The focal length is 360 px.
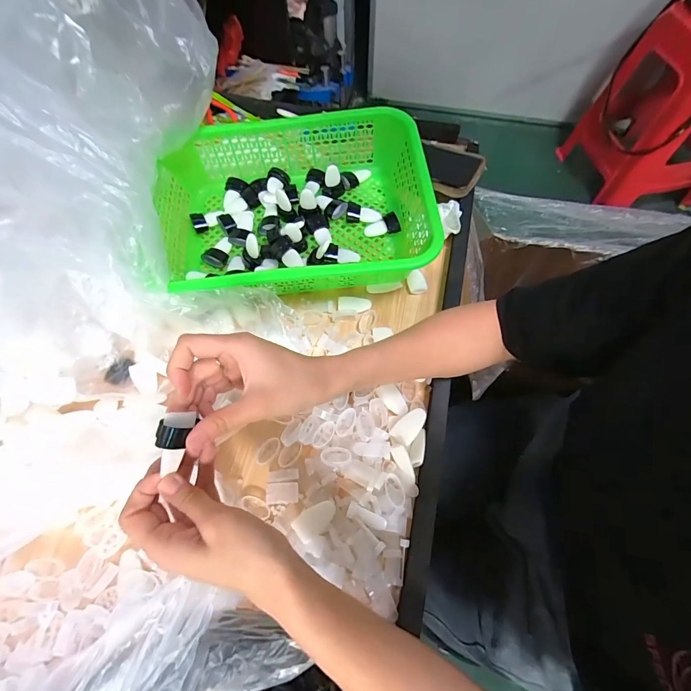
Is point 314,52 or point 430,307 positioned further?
point 314,52

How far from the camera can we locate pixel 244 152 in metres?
0.54

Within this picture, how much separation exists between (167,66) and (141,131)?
84 millimetres

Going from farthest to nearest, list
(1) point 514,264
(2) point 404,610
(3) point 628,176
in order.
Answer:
(3) point 628,176
(1) point 514,264
(2) point 404,610

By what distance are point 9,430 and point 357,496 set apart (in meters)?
0.37

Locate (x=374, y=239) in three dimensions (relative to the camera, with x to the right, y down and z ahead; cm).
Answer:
(4.1, -15.0, 51.5)

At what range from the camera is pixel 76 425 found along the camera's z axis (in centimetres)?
39.5

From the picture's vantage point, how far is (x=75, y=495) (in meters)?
0.38

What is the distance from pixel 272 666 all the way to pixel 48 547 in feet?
0.86

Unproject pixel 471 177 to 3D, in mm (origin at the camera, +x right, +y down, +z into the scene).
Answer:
(182, -243, 523)

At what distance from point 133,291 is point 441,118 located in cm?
193.8

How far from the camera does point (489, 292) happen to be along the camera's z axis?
0.76m

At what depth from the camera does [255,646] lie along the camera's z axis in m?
0.29

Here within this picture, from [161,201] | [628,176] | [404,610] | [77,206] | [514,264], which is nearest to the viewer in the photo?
[404,610]

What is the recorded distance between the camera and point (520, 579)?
0.40m

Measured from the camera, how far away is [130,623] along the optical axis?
11.39 inches

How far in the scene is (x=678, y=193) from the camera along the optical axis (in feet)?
4.43

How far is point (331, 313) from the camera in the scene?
472mm

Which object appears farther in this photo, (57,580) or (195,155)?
(195,155)

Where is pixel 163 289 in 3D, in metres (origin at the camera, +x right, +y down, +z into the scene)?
(-0.195, -0.060, 0.387)

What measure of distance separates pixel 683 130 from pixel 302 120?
1281 millimetres

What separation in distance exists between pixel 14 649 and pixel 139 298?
330mm

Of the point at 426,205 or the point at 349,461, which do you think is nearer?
the point at 349,461
